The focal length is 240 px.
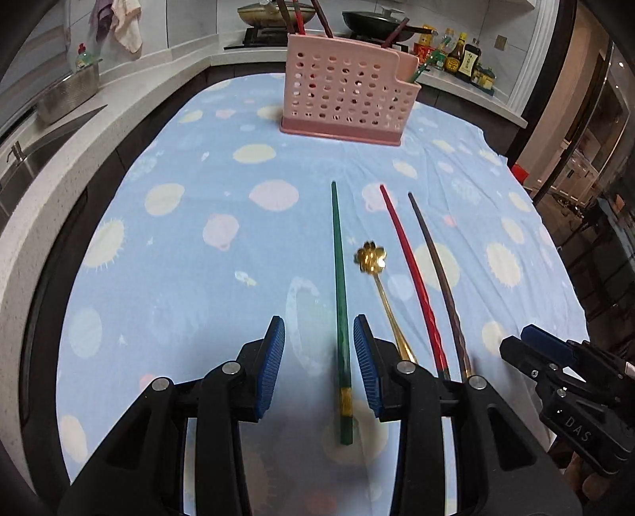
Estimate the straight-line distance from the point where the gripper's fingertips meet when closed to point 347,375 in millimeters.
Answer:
52

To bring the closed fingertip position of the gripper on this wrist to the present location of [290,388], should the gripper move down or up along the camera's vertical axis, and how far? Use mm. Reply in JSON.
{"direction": "down", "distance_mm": 50}

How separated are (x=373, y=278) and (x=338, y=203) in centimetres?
8.6

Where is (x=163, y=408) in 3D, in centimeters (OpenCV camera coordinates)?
(-4.8, 4.7, 5.4)

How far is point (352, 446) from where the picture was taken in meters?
0.122

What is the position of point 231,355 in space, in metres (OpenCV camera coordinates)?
(-0.059, 0.066, 0.148)

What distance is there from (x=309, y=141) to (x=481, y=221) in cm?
25.3

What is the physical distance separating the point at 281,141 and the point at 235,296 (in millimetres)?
223

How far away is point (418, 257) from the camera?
8.46 inches

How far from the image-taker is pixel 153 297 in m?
0.161

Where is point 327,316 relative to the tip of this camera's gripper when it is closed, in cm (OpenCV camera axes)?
(0.7, 0.8, 4.3)

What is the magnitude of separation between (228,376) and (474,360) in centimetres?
19.1

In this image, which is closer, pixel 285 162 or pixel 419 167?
pixel 285 162

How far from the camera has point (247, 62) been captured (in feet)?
1.801

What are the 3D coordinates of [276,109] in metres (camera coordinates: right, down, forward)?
(-0.071, -0.254, 0.359)

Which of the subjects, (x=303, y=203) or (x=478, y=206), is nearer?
(x=303, y=203)

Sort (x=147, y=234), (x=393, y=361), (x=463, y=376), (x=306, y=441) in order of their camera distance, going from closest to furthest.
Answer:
(x=393, y=361) < (x=306, y=441) < (x=463, y=376) < (x=147, y=234)

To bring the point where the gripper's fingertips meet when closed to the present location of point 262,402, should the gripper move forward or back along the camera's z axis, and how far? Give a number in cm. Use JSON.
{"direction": "back", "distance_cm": 6.1}

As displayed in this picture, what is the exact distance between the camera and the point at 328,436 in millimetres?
125

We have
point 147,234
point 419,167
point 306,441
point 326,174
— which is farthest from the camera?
point 419,167

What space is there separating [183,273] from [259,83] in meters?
0.460

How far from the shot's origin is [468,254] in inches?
8.94

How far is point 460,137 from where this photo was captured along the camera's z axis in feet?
1.395

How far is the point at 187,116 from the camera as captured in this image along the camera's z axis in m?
0.325

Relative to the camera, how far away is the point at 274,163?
0.267m

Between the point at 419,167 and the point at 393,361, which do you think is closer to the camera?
the point at 393,361
